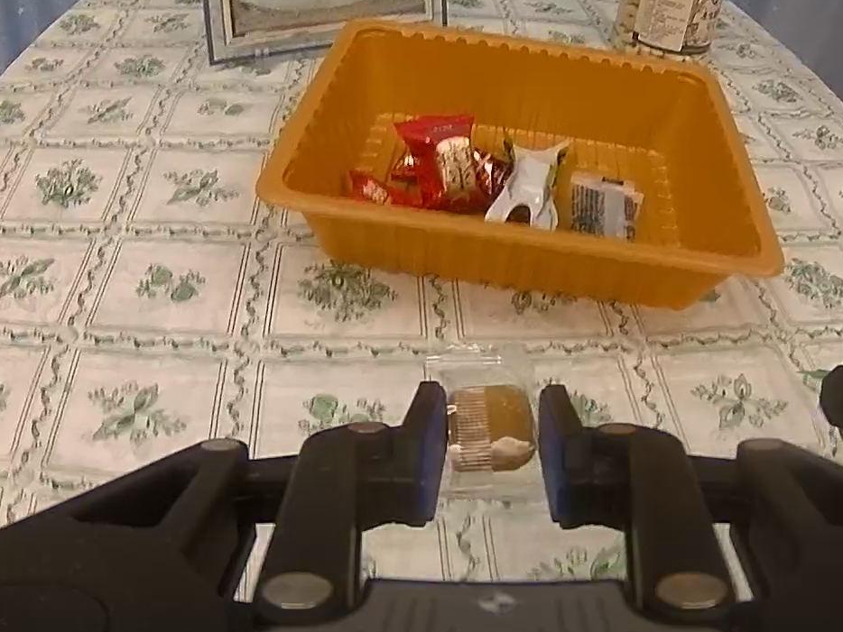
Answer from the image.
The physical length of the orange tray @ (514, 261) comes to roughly 27.3cm.
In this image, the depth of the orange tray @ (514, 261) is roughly 34.8cm.
